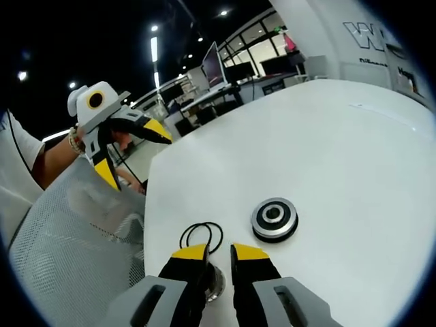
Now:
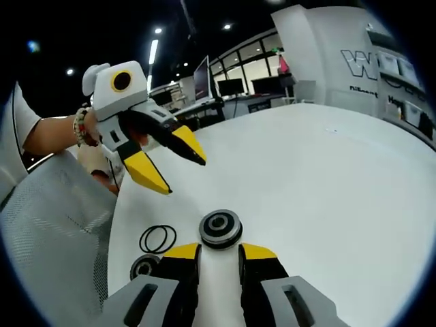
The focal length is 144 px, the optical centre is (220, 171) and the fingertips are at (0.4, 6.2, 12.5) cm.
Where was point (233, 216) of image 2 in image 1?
[288, 206]
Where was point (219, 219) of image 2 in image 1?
[273, 209]
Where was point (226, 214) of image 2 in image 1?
[281, 203]
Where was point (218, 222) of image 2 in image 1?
[273, 213]
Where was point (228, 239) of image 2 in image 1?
[284, 232]
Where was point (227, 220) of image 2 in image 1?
[283, 210]
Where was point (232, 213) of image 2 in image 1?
[287, 202]
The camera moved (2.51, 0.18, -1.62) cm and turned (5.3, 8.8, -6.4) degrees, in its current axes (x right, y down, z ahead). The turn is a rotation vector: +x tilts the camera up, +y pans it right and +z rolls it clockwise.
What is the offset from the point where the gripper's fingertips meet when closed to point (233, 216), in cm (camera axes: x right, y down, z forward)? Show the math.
In image 1: (288, 206)
Lens distortion: too large to triangulate
Estimated depth ≈ 14.0 cm
Right of the camera = (x − centre x) × depth / focal length = (233 − 220) × 14.0 / 144 = 1.3 cm
Down from the camera = (y − centre y) × depth / focal length = (216 − 171) × 14.0 / 144 = 4.4 cm
From the fingertips = (right, down, depth) − fingertips = (1.3, 4.4, 14.0) − (0.4, 6.2, 12.5) = (0.9, -1.8, 1.5) cm
Between the fingers? maybe
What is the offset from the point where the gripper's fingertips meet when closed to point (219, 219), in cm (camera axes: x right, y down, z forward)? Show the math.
In image 1: (273, 209)
Lens distortion: too large to triangulate
Estimated depth ≈ 14.1 cm
Right of the camera = (x − centre x) × depth / focal length = (219 − 220) × 14.1 / 144 = -0.1 cm
Down from the camera = (y − centre y) × depth / focal length = (219 − 171) × 14.1 / 144 = 4.7 cm
From the fingertips = (right, down, depth) − fingertips = (-0.1, 4.7, 14.1) − (0.4, 6.2, 12.5) = (-0.5, -1.5, 1.6) cm
Between the fingers? no
